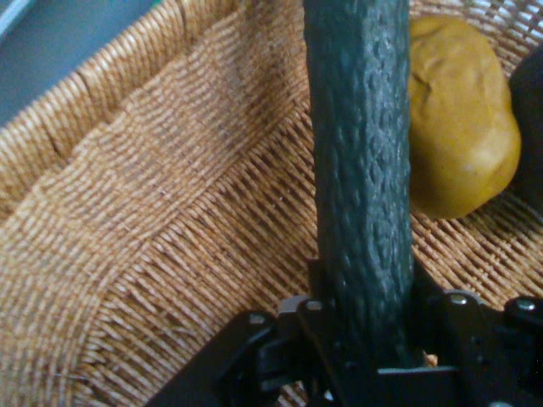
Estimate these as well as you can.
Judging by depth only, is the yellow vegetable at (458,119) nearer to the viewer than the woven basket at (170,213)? yep
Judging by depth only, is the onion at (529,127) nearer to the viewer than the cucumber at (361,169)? nope
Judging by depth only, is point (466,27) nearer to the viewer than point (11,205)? nope
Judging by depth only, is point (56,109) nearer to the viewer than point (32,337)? yep
